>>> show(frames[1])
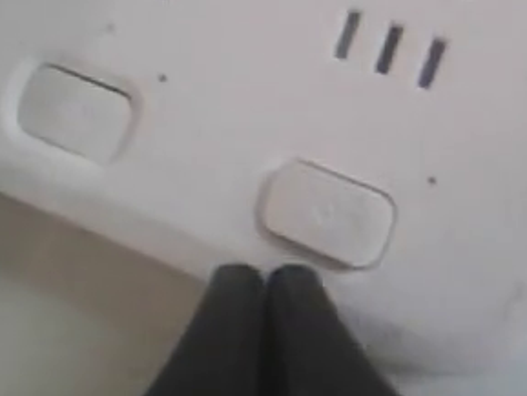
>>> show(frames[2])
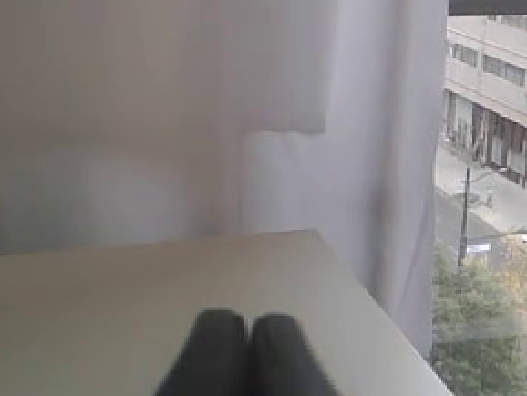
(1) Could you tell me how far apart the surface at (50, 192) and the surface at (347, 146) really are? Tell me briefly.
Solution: Around 255 millimetres.
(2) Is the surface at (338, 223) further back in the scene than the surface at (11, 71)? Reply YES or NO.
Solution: YES
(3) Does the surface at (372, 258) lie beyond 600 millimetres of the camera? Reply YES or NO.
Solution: YES
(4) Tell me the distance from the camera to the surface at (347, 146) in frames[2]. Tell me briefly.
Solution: 781 millimetres, roughly.
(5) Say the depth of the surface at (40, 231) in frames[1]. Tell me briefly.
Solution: Around 163 millimetres.
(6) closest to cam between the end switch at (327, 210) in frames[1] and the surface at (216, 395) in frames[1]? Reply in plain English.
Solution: The surface at (216, 395) in frames[1], by the look of it.
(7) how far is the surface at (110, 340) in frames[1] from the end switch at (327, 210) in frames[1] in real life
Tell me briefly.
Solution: Best guess: 56 millimetres.
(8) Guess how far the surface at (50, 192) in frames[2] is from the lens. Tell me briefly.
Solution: The depth is 736 millimetres.
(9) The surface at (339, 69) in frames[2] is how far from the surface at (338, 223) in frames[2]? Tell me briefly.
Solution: Around 145 millimetres.
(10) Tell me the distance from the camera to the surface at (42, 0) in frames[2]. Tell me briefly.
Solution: The surface at (42, 0) in frames[2] sits about 668 millimetres away.
